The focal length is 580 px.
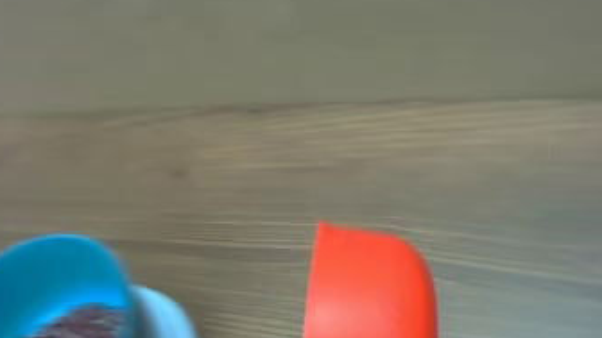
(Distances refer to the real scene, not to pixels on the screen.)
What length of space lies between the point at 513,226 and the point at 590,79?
130 mm

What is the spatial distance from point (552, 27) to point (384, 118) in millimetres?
157

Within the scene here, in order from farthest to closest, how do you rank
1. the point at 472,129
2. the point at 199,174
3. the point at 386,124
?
the point at 199,174 > the point at 386,124 > the point at 472,129

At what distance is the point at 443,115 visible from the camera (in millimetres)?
497

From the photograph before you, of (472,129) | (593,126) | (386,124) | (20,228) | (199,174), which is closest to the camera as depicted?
(593,126)

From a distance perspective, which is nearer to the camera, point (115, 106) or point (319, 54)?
point (319, 54)

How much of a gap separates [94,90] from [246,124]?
0.19 metres

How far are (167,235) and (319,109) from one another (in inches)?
7.14

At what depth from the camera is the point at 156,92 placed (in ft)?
2.01

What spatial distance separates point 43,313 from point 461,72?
0.37m

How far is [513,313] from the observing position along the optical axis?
14.40 inches

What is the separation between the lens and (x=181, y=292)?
1.540 ft

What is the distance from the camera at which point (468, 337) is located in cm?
36.6

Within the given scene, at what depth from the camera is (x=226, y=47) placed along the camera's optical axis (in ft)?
1.73

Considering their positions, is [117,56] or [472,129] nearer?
[472,129]

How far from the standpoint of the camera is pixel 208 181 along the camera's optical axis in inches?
21.36

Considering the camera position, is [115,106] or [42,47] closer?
[42,47]

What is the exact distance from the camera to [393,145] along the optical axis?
1.621 ft

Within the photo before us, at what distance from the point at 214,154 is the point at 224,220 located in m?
0.09

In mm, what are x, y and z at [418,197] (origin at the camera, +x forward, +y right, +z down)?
(451, 91, 23)

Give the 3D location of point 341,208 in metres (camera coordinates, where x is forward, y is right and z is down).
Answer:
(0.470, 0.033, 0.032)

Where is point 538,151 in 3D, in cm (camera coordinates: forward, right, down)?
(44.1, 18.1, -1.3)

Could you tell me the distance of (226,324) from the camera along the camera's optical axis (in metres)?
0.43
